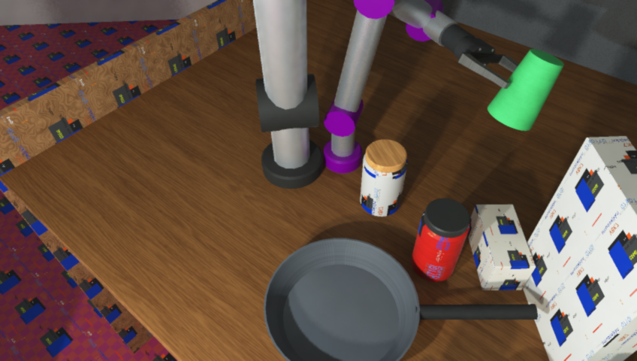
From this vantage point, how far off is the jar at pixel <383, 177>, in inches? -> Maybe 31.0 inches.
The box at pixel <499, 247>: less than 40 inches from camera? Reply YES or NO. -> YES.
Depth-wise, point <86, 211> or the pan at pixel <355, 304>: which comes first? -> The nearer one is the pan at pixel <355, 304>.
What's the z-distance of the cup at pixel <526, 90> from the camera, in inches? -> It's roughly 27.2 inches from the lens.
which is deeper point <98, 356> or point <384, 260> -> That would be point <98, 356>.
From the camera, how far is point <311, 136>, in inches? -> The depth is 40.5 inches.
camera to point <63, 85> distance pls
Measure in inches. -> Roughly 38.5 inches from the viewpoint.
